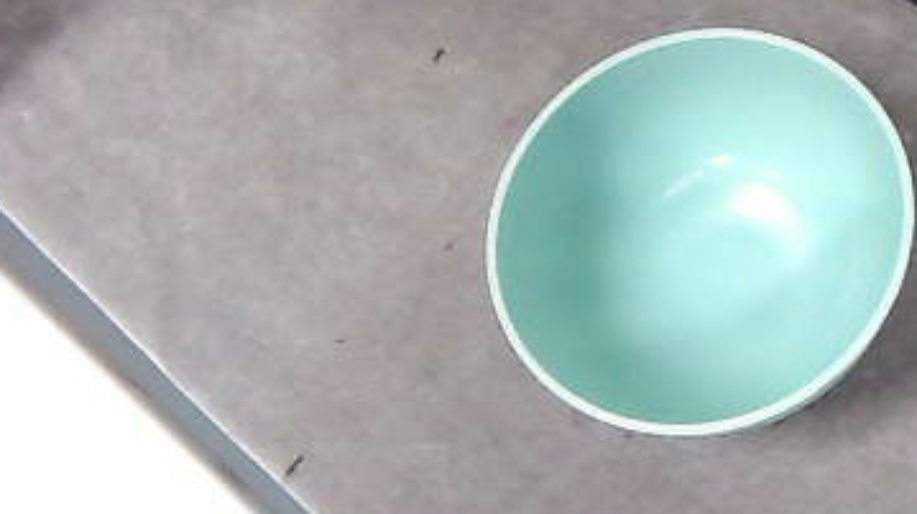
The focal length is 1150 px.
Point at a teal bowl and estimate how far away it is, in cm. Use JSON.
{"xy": [701, 218], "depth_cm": 37.0}
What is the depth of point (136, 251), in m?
0.441
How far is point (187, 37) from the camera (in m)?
0.466
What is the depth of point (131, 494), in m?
0.410
